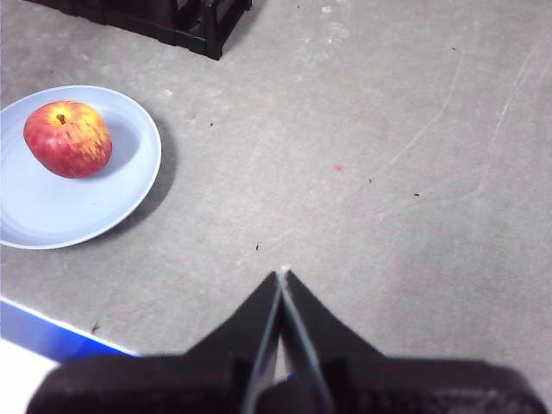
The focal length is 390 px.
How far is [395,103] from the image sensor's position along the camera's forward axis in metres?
0.483

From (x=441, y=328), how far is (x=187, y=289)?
0.788 ft

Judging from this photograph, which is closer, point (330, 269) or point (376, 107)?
point (330, 269)

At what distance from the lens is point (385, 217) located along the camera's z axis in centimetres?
41.3

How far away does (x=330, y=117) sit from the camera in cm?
46.8

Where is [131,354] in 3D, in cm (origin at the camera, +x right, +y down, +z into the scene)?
(-13.1, 12.9, 34.0)

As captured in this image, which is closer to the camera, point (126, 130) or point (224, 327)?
point (224, 327)

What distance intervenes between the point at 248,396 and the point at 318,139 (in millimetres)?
401

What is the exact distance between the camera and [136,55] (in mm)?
496

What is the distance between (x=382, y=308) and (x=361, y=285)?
2.8 centimetres

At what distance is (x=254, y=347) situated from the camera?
0.268ft

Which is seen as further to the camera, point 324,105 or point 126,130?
point 324,105

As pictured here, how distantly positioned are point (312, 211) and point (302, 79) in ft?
0.606

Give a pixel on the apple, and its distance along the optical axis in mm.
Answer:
(67, 137), 359 mm

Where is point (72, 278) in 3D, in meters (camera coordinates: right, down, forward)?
(-0.198, 0.068, 0.367)

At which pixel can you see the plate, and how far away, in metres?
[53,211], 0.389 metres

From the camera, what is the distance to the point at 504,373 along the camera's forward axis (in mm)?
56

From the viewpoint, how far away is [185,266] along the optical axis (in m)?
0.378

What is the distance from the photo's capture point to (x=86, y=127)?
0.371m
